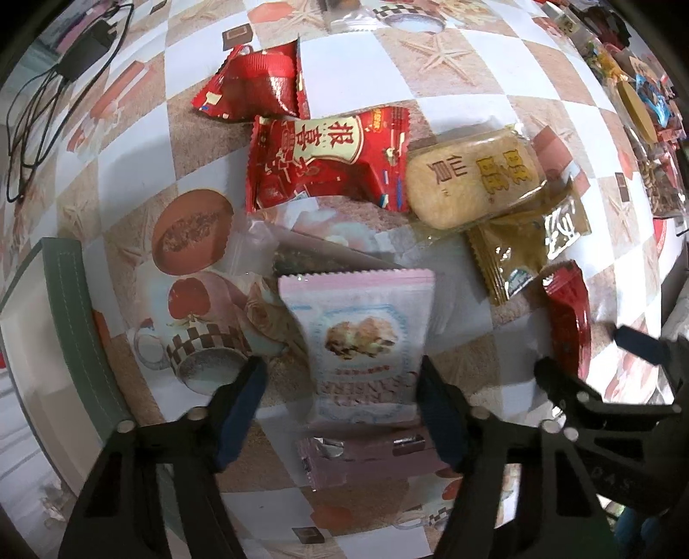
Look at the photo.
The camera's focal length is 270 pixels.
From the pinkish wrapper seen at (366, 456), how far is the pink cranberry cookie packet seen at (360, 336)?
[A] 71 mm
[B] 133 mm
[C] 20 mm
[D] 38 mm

A

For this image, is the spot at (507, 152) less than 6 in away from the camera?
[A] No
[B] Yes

B

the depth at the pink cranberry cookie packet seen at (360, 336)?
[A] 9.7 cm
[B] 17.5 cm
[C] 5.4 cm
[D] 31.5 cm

A

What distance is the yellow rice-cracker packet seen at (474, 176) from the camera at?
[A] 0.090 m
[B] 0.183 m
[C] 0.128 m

A

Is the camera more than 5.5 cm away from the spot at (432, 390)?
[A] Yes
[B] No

A

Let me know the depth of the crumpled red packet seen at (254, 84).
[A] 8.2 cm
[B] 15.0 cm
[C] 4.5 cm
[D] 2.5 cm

A

